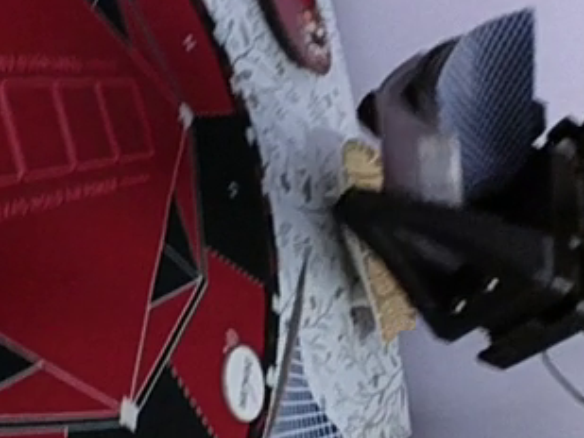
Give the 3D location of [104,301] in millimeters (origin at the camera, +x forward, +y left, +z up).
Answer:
(301, 90, -40)

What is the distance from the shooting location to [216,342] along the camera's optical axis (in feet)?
1.261

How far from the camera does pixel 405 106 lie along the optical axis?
0.213 metres

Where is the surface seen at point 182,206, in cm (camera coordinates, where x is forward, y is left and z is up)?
(38.8, 6.7, 0.7)

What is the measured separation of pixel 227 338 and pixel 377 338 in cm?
31.3

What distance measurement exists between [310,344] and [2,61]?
1.104 ft

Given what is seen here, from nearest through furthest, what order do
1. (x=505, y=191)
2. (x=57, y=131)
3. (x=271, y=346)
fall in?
(x=505, y=191)
(x=57, y=131)
(x=271, y=346)

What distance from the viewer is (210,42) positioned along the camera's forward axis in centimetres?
47.9

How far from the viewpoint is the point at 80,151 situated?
0.310m

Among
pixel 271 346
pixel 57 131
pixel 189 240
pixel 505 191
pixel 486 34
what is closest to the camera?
pixel 486 34

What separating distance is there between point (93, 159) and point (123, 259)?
5.4 centimetres

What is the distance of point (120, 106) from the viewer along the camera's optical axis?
0.351 meters

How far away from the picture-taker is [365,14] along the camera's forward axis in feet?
2.995

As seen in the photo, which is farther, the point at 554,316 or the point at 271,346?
the point at 271,346

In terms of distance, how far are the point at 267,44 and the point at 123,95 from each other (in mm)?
267

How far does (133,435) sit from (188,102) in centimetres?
22.6

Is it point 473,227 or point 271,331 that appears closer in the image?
point 473,227

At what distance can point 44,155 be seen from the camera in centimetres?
28.6

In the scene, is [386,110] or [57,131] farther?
[57,131]

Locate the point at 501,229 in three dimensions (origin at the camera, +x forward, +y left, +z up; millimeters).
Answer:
(220, -74, -4)

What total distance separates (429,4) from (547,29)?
0.173 m

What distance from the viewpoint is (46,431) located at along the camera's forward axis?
9.64 inches

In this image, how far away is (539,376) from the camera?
0.735 metres
